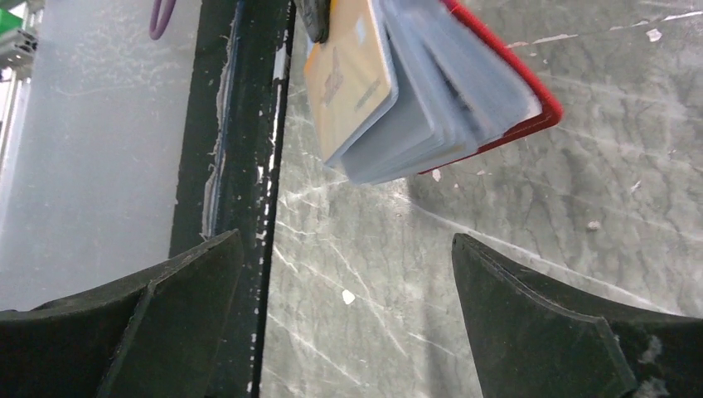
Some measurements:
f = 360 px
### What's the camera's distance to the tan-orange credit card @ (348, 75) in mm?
141 mm.

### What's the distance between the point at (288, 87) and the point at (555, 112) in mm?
235 mm.

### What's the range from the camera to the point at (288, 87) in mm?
315 mm.

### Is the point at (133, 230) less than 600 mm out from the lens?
Yes.

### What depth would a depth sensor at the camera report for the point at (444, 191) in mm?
239 mm.

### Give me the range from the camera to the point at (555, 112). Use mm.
133 mm.

